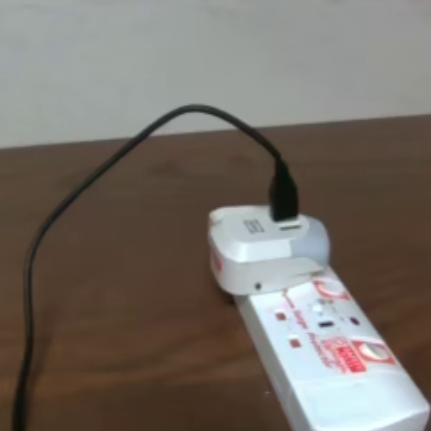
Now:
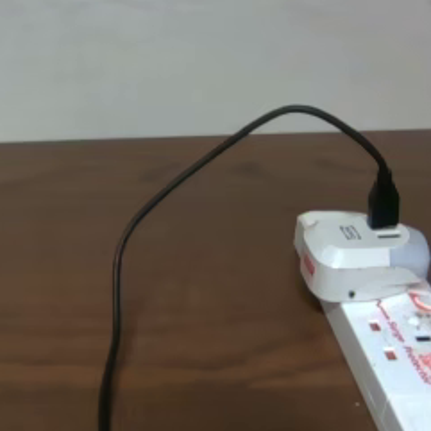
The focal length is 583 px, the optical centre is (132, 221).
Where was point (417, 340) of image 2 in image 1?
[320, 326]
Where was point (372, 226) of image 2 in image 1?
[275, 218]
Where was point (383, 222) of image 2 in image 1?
[284, 214]
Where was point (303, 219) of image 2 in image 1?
[213, 215]
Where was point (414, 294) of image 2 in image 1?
[317, 281]
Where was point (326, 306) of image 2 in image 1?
[237, 299]
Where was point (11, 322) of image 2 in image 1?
out of view
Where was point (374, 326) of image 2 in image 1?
[280, 315]
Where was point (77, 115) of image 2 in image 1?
out of view
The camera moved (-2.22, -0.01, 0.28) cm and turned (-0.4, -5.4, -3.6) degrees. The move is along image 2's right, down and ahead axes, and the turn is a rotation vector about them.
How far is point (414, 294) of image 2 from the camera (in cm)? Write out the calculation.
Match in image 1: (317, 281)
Lens distortion: small
Without the rotation = (317, 281) rotated by (0.4, 5.4, 3.6) degrees = (375, 293)
Disparity in x = 375 − 414 = -39 px
Pixels from centre = 375 − 132 = 243 px
Depth = (focal length × move right − pixels from centre × move ahead) / disparity = (583 × (-2.22) − 243 × 0.28) / (-39) = (-1294.26 − 68.04) / (-39) = -1362.3 / (-39) = 34.9 cm
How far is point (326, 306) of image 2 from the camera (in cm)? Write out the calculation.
Match in image 1: (237, 299)
Lens distortion: small
Without the rotation = (237, 299) rotated by (0.4, 5.4, 3.6) degrees = (290, 305)
Disparity in x = 290 − 326 = -36 px
Pixels from centre = 290 − 132 = 158 px
Depth = (focal length × move right − pixels from centre × move ahead) / disparity = (583 × (-2.22) − 158 × 0.28) / (-36) = (-1294.26 − 44.24) / (-36) = -1338.5 / (-36) = 37.2 cm
